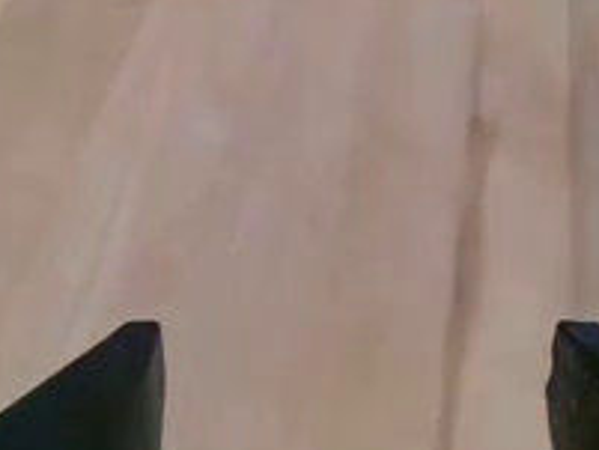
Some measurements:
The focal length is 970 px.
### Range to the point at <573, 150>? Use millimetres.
417mm, roughly.

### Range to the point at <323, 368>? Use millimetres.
310mm, roughly.

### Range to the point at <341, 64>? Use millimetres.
394mm, roughly.

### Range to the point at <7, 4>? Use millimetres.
347mm, roughly.

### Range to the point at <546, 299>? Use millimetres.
362mm, roughly.

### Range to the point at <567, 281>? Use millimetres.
371mm, roughly.

